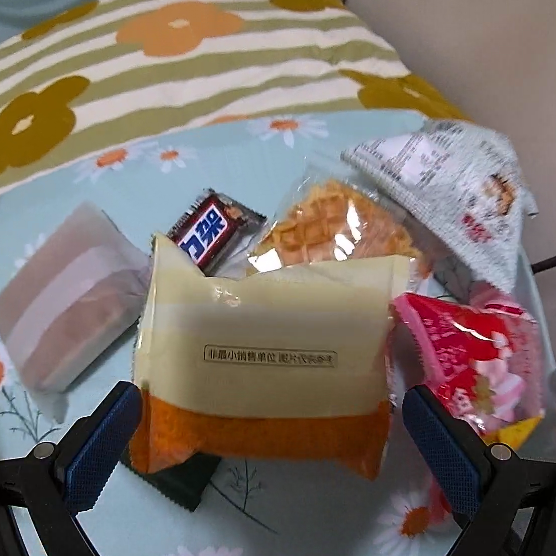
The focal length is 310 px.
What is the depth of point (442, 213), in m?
0.138
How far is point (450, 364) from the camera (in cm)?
11.3
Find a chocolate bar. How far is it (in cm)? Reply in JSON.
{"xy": [213, 232], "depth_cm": 15.2}
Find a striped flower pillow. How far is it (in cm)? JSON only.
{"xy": [173, 66], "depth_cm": 44.0}
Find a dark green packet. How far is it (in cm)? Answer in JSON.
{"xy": [178, 480], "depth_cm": 13.1}
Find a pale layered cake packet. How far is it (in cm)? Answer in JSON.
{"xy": [68, 302], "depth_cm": 11.5}
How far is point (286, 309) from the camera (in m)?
0.100
